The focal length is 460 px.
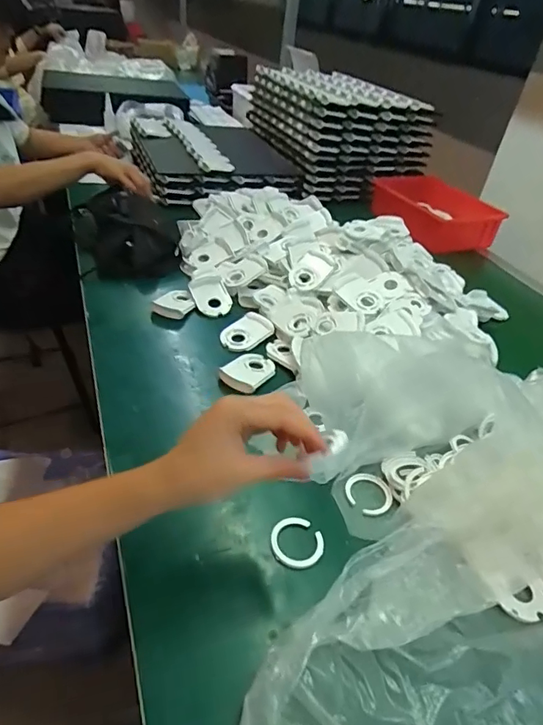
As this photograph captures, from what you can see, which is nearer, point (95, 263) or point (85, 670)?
point (95, 263)

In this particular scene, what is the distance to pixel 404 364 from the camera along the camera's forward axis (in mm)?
571

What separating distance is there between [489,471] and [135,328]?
52.6 cm

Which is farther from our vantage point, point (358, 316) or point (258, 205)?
point (258, 205)

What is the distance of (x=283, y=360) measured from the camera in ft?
2.237

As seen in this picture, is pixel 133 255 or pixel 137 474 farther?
pixel 133 255

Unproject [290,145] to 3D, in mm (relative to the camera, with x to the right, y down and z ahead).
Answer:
(55, -631, 1358)

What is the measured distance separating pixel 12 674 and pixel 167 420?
817 mm

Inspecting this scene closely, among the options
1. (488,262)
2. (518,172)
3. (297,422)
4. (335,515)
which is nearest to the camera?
(297,422)

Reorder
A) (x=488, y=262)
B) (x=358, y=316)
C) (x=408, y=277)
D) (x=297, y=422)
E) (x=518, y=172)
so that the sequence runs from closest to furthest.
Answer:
1. (x=297, y=422)
2. (x=358, y=316)
3. (x=408, y=277)
4. (x=488, y=262)
5. (x=518, y=172)

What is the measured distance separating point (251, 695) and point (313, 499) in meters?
0.191

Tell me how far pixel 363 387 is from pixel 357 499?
127 millimetres

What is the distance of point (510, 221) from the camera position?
191.1cm

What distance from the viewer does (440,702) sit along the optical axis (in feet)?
1.180

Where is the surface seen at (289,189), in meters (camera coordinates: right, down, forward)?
(0.050, -0.466, 1.261)

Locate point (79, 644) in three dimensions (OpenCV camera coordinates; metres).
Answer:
(-0.405, 0.595, 0.974)

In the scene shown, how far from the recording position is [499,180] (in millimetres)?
1779

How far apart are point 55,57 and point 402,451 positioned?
209.9 centimetres

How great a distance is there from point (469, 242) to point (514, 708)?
3.301 ft

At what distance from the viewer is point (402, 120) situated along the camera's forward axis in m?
1.254

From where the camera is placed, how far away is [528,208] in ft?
6.025

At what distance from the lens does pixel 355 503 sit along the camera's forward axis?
0.505 metres

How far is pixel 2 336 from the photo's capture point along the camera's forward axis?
1868 millimetres
